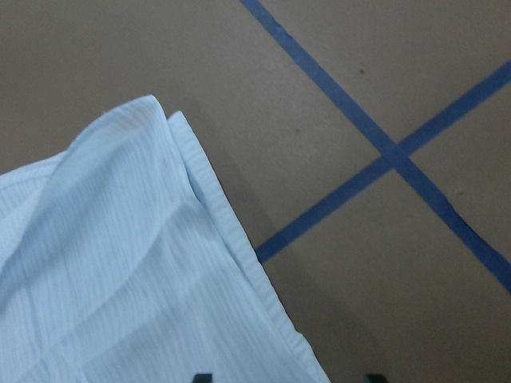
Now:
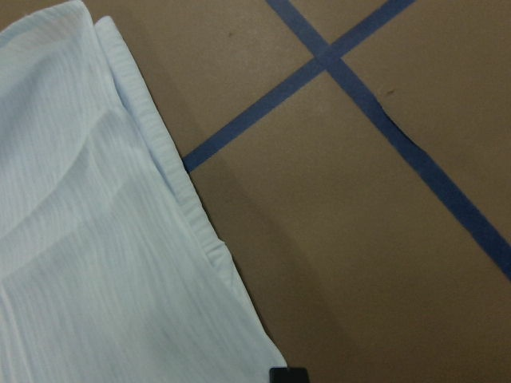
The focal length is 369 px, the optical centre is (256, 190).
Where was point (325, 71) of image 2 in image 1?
[393, 169]
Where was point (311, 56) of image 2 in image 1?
[379, 154]
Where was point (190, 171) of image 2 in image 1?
[264, 263]
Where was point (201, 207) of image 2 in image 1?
[279, 301]
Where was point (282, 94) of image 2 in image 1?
[351, 190]
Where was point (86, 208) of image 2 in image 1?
[164, 298]
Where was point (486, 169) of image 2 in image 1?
out of view
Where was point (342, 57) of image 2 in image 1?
[410, 157]
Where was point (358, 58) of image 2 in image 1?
[427, 158]
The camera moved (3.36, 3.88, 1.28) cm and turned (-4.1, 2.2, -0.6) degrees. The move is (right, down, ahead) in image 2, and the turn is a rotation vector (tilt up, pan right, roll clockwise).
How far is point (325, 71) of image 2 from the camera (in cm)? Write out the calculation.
Same point in image 1: (393, 169)
Lens distortion: small
Corrected for the turn = (393, 169) rotated by (4.1, -2.2, 0.6) degrees = (378, 144)
Parallax in y = 144 - 71 = 73 px
Pixels from centre = 144 - 190 = -46 px
Depth = (focal length * move down - pixels from centre * move ahead) / parallax = (369 * 3.88 - (-46) * 1.28) / 73 = (1431.72 - (-58.88)) / 73 = 1490.6 / 73 = 20.4 cm
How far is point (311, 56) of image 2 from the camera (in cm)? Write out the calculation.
Same point in image 1: (379, 154)
Lens distortion: small
Corrected for the turn = (379, 154) rotated by (4.1, -2.2, 0.6) degrees = (365, 129)
Parallax in y = 129 - 56 = 73 px
Pixels from centre = 129 - 190 = -61 px
Depth = (focal length * move down - pixels from centre * move ahead) / parallax = (369 * 3.88 - (-61) * 1.28) / 73 = (1431.72 - (-78.08)) / 73 = 1509.8 / 73 = 20.7 cm
